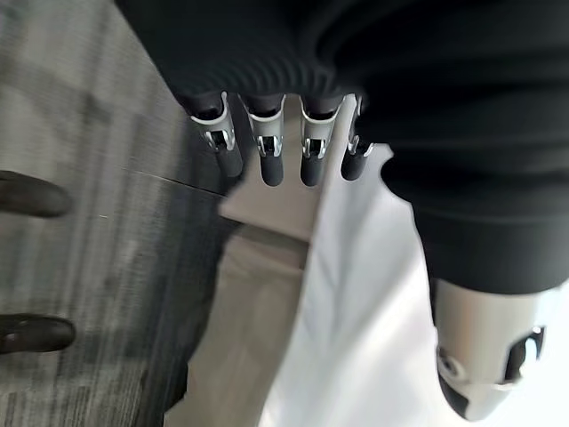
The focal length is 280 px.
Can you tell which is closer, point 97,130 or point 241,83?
point 241,83

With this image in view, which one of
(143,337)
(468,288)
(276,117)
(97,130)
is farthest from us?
(143,337)

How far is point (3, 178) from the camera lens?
47.2cm

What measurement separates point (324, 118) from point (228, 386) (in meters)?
0.412

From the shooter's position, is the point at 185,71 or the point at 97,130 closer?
the point at 185,71

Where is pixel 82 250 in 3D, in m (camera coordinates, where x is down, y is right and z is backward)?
(0.043, -0.422, -0.566)

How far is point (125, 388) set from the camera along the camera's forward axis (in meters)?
0.650

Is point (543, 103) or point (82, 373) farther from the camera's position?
point (82, 373)

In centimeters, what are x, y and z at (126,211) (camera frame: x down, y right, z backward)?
(-3.9, -35.1, -59.9)

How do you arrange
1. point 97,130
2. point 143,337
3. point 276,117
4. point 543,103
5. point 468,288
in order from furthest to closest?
point 143,337, point 97,130, point 276,117, point 468,288, point 543,103

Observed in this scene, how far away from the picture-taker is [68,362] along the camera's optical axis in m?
0.582

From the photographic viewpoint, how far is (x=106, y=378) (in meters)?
0.625

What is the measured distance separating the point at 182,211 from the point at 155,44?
638mm

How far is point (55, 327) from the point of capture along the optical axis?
1.806 ft

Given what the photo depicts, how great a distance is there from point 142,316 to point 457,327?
0.717m

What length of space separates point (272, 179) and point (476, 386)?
0.464ft

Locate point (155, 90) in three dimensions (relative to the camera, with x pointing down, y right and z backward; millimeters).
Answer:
(-299, -291, -601)

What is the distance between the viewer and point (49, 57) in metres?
0.504

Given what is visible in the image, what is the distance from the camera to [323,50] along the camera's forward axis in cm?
5.6

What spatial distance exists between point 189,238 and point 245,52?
2.174 ft

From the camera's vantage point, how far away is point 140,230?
61.9 cm

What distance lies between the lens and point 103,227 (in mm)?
580

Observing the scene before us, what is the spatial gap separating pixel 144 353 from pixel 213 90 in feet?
2.458
